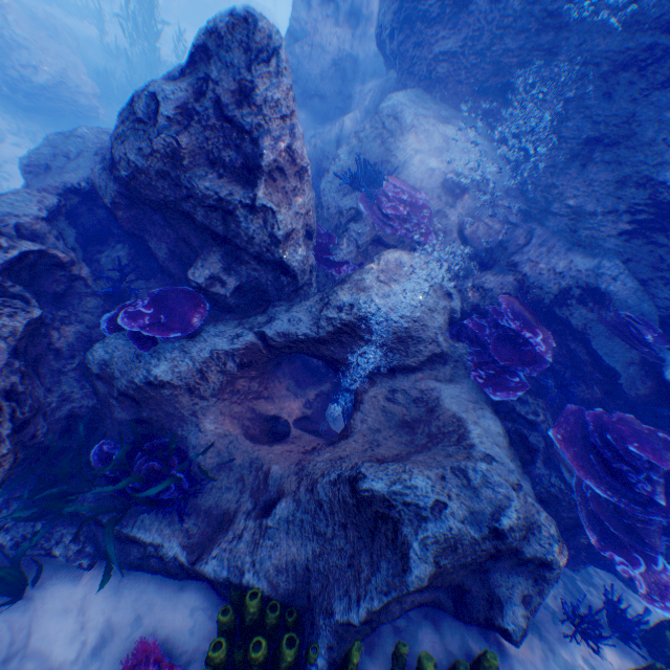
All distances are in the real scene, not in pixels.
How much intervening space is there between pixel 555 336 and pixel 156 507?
644cm

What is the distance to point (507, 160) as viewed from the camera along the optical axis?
6.43 metres

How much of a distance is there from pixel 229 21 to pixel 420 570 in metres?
5.84

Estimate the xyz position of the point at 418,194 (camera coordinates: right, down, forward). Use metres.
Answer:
(1.34, -2.27, 5.39)

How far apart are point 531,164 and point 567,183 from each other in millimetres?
804

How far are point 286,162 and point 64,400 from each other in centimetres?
426

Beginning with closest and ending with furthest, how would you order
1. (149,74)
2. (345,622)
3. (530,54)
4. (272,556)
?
(345,622) < (272,556) < (530,54) < (149,74)

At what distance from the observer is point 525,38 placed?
209 inches

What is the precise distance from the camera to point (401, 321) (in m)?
4.42

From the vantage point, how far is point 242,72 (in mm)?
3787

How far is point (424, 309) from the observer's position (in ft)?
15.0

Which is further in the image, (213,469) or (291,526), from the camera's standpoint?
(213,469)

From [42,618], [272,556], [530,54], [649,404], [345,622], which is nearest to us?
[345,622]

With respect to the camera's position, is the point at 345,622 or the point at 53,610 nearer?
the point at 345,622

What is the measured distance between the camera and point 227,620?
3.13 meters

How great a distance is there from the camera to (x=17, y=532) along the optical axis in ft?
13.0

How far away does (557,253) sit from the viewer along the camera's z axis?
5484mm

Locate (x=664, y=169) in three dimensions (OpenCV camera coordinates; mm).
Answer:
(4492, -2264, 4570)

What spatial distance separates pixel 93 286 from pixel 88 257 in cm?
74

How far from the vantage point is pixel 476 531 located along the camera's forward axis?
3.20m

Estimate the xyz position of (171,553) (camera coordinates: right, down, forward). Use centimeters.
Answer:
(-189, 251, 386)

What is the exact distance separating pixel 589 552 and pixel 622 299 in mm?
3822
